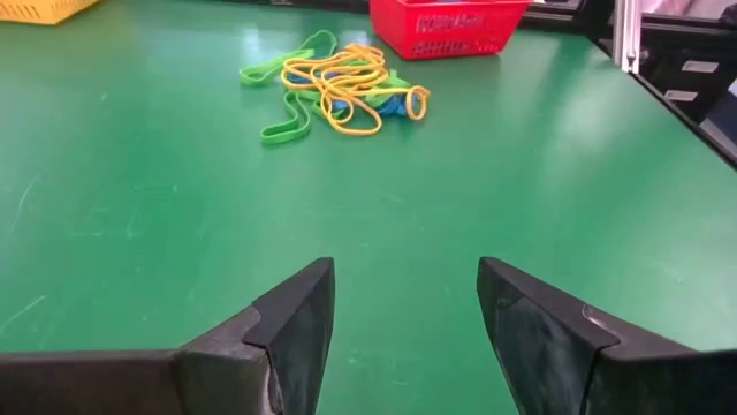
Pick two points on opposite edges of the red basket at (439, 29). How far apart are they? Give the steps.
True span ~ 15.0 cm
Edges: (374, 29), (513, 29)
Apparent span = 513 - 374 = 139 px
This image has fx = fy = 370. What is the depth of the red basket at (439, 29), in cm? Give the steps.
Distance from the camera = focal length * true span / apparent span = 370 * 15.0 / 139 = 39.9 cm
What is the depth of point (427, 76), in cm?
36.3
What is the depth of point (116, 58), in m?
0.339
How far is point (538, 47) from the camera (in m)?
0.449
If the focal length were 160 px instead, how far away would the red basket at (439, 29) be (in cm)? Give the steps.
Distance from the camera = focal length * true span / apparent span = 160 * 15.0 / 139 = 17.3 cm
